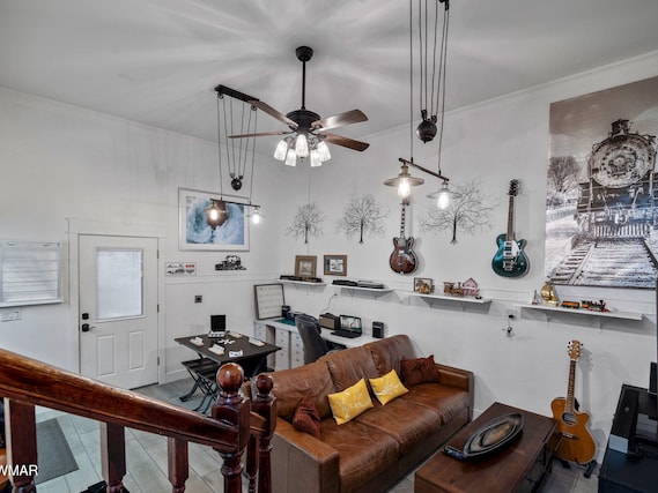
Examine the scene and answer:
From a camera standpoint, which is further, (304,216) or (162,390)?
(304,216)

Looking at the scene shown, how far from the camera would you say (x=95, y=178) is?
3998 mm

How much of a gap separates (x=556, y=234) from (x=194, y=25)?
367 cm

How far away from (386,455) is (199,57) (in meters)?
3.61

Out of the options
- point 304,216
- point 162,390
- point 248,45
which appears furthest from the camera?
point 304,216

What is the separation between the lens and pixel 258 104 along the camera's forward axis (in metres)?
2.35

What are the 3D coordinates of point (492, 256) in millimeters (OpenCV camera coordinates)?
(1766, 114, 3711)

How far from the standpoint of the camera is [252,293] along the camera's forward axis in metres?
5.58

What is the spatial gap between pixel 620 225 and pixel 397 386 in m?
2.50

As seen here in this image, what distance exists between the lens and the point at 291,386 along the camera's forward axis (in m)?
2.80

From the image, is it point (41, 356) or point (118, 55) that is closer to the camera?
point (118, 55)

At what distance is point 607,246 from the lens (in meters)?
3.09

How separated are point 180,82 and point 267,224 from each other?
9.42ft

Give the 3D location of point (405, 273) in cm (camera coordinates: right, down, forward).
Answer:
(97, 34, 431)

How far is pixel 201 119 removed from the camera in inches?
166

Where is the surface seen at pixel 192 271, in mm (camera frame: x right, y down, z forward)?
(-2028, 378, 4847)

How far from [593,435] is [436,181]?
115 inches

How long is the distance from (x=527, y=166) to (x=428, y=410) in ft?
8.62

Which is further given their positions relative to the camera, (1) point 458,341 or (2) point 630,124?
(1) point 458,341

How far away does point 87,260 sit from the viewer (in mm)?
3914

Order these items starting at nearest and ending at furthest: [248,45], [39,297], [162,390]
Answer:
1. [248,45]
2. [39,297]
3. [162,390]

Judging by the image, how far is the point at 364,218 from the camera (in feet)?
15.8

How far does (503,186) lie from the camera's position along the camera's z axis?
144 inches
